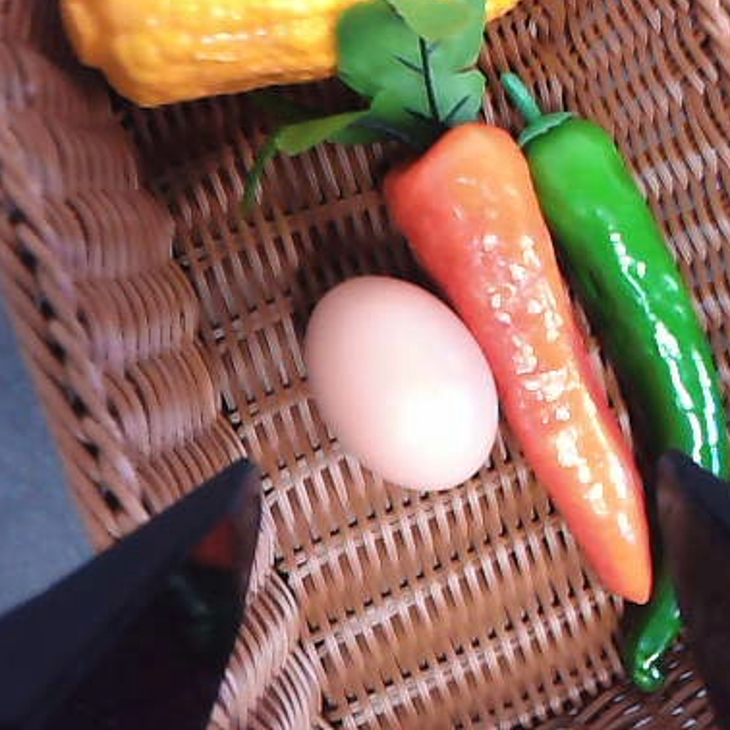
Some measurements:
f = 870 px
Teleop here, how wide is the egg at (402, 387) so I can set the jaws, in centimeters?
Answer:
4.3 centimeters
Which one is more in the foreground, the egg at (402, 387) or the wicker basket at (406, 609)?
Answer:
the egg
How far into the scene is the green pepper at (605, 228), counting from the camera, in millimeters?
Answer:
243 millimeters
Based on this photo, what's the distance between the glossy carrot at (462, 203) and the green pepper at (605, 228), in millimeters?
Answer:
43 millimeters
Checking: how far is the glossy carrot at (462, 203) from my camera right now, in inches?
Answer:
9.0 inches
